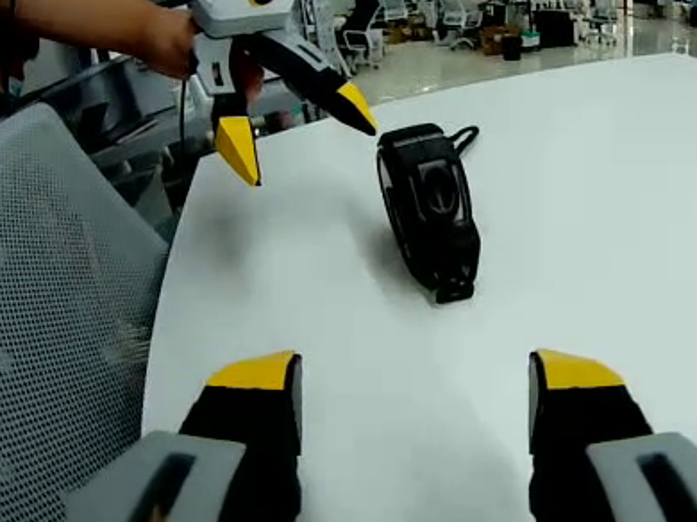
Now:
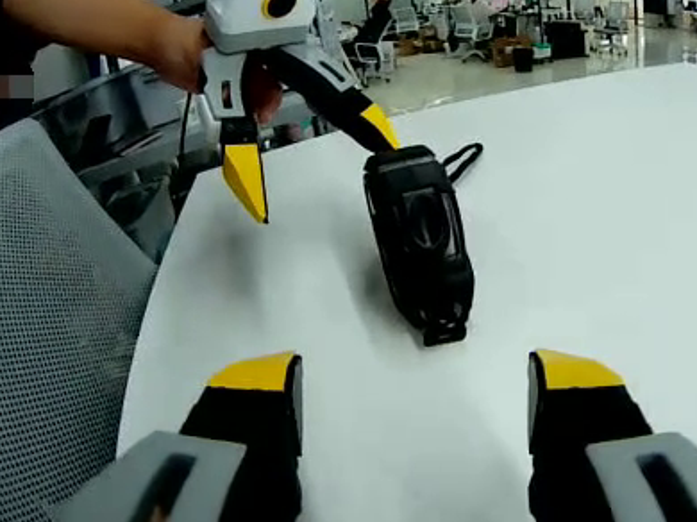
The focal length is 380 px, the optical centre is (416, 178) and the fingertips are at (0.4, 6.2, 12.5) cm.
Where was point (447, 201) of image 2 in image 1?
[457, 172]
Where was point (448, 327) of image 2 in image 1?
[458, 285]
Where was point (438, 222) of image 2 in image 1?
[449, 191]
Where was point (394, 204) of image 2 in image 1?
[409, 175]
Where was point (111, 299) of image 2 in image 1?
[126, 279]
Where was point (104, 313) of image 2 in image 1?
[120, 292]
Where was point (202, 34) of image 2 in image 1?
[191, 23]
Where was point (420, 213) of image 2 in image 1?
[434, 182]
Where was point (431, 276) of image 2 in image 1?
[442, 240]
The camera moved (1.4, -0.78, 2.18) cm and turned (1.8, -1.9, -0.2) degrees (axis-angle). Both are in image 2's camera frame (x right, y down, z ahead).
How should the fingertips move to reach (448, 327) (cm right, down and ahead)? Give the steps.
Same point in image 1: (458, 285)
Lens distortion: too large to triangulate
Depth by eye ≈ 18.7 cm
Right of the camera ≈ 1.6 cm
Down from the camera ≈ 7.8 cm
Offset = (right, down, depth) - fingertips = (1.6, 7.8, 18.7) - (0.4, 6.2, 12.5) = (1.2, 1.6, 6.2) cm
Would the fingertips close on that exact spot? no
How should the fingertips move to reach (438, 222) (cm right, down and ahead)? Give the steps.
Same point in image 1: (449, 191)
Lens distortion: small
Corrected for the turn = (449, 191) rotated by (-1.8, 1.9, 0.2) degrees = (462, 203)
Shift in x = 462 - 438 = 24 px
Pixels from centre = 462 - 416 = 46 px
Depth = (focal length * move right - pixels from centre * move ahead) / shift = (380 * 1.4 - 46 * 2.18) / 24 = (532 - 100.28) / 24 = 431.72 / 24 = 18.0 cm
Right of the camera = (x - centre x) * depth / focal length = (438 - 416) * 18.0 / 380 = 1.0 cm
Down from the camera = (y - centre y) * depth / focal length = (222 - 178) * 18.0 / 380 = 2.1 cm
Offset = (right, down, depth) - fingertips = (1.0, 2.1, 18.0) - (0.4, 6.2, 12.5) = (0.6, -4.1, 5.5) cm
Would the fingertips close on that exact spot? no
